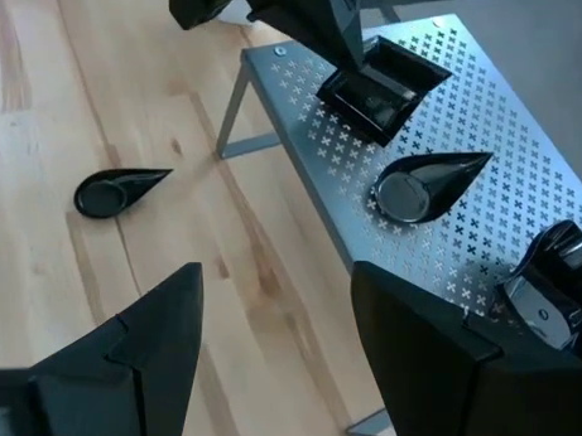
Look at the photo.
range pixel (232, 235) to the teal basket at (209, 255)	no teal basket in view
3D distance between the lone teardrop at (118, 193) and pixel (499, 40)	232.0 cm
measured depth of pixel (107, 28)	47.3 cm
